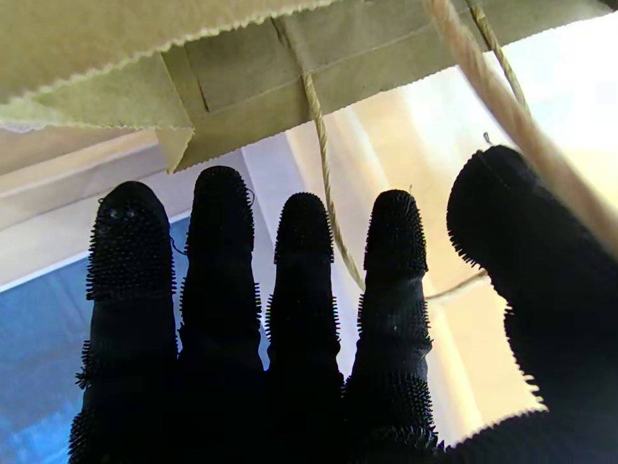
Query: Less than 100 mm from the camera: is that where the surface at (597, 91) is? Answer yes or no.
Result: no
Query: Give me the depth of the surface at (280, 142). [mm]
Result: approx. 266 mm
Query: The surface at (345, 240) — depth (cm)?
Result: approx. 26.6 cm
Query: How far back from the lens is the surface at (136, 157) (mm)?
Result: approx. 256 mm
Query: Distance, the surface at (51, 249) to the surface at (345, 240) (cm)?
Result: approx. 21.1 cm
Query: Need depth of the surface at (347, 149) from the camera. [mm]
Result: approx. 272 mm
